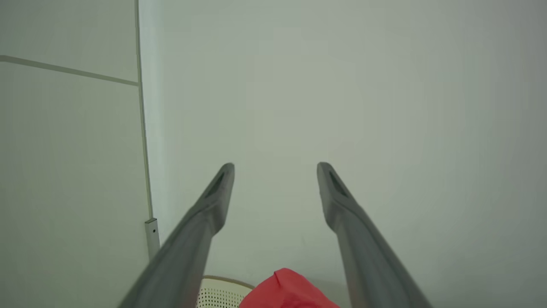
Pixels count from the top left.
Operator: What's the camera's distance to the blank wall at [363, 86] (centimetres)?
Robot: 52.4
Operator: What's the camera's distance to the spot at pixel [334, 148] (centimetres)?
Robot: 56.4
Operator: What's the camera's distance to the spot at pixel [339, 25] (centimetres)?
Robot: 52.7
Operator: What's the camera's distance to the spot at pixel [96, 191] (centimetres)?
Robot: 62.9
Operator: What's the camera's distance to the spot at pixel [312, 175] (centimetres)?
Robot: 59.0
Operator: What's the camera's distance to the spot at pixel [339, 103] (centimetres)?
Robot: 55.1
